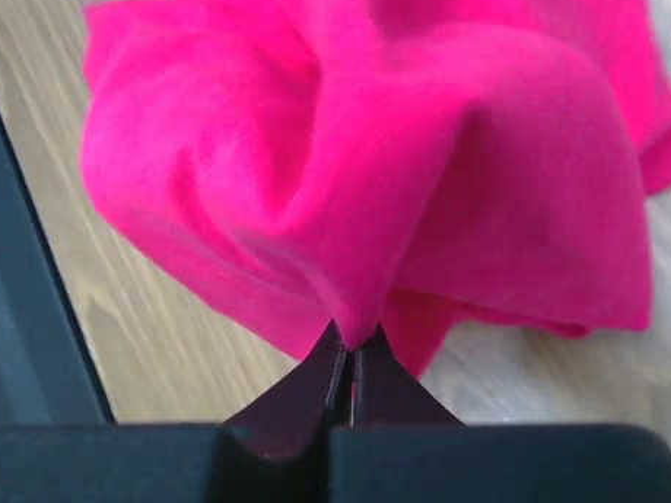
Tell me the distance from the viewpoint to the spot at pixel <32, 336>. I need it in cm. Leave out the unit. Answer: 36.5
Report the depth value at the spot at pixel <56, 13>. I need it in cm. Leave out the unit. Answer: 36.7
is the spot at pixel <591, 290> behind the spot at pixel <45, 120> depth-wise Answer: no
